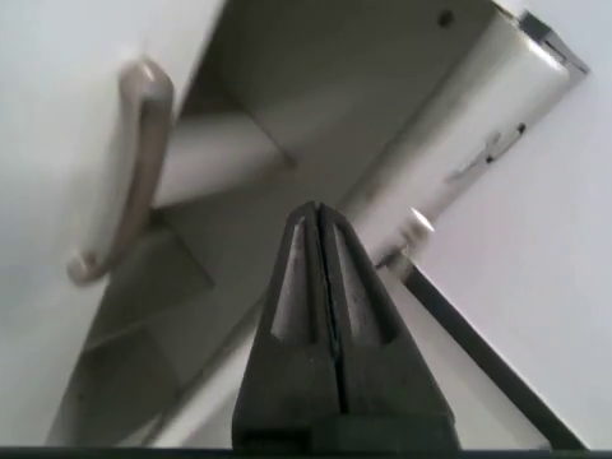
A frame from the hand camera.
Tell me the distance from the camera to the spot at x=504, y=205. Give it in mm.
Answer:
981mm
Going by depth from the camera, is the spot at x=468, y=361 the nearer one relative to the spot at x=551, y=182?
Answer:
no
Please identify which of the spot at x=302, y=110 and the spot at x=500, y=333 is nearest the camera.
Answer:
the spot at x=302, y=110
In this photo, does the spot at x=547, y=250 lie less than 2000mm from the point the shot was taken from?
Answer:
yes
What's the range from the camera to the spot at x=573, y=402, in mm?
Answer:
987mm
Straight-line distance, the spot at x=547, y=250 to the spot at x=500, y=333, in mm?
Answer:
243mm
